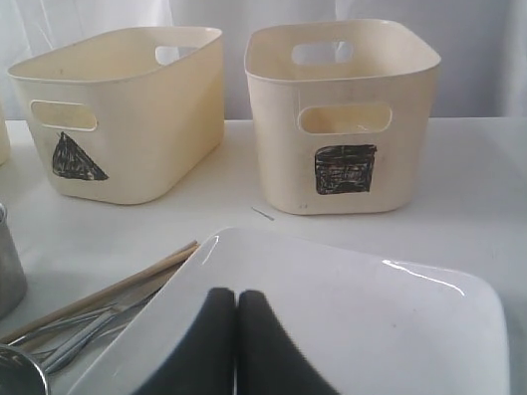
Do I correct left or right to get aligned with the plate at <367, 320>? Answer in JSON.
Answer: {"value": "right"}
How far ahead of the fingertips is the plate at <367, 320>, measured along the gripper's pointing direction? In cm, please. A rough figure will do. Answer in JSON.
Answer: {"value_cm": 19}
